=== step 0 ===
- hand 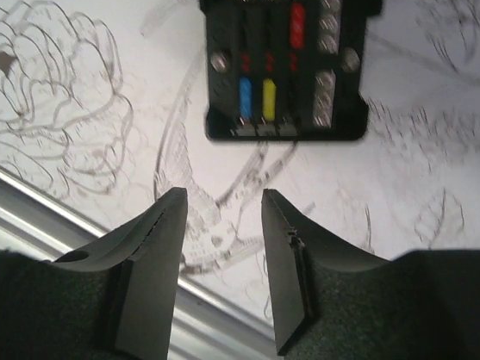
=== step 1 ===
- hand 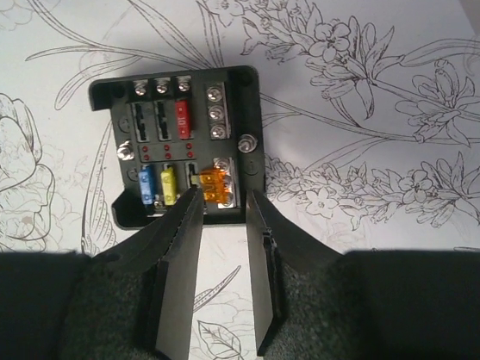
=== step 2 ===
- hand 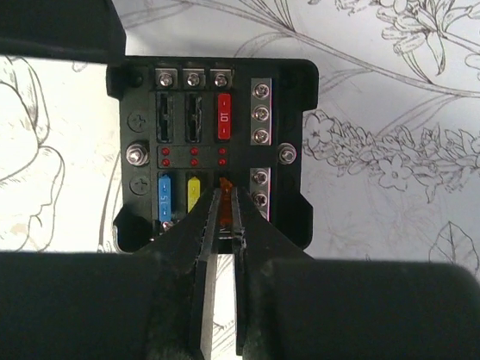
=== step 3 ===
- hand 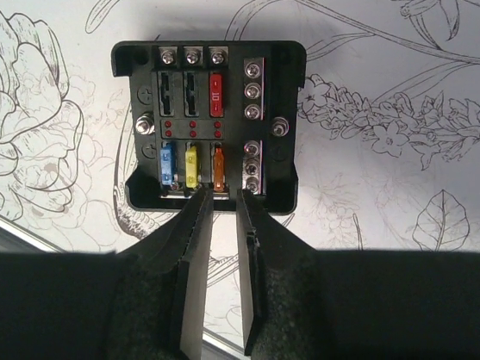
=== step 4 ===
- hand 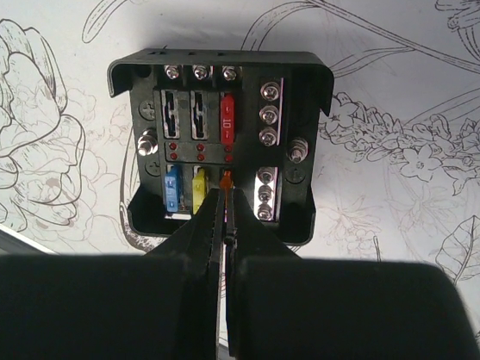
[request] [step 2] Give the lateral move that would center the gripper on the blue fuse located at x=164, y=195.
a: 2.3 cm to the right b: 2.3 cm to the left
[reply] b: 2.3 cm to the left
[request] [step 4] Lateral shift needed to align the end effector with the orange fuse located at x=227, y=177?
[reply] 0.5 cm to the right
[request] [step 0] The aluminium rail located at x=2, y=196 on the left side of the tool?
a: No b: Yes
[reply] b: Yes
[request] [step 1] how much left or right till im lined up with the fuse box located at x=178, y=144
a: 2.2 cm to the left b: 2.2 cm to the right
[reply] a: 2.2 cm to the left
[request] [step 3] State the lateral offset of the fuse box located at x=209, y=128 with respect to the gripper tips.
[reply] 0.4 cm to the left
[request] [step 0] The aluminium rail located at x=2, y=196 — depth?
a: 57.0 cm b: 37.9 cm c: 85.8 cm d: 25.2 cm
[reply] d: 25.2 cm
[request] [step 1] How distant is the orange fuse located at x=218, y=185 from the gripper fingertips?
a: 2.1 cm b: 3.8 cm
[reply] b: 3.8 cm
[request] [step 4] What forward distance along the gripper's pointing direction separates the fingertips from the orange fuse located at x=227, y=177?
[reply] 0.9 cm
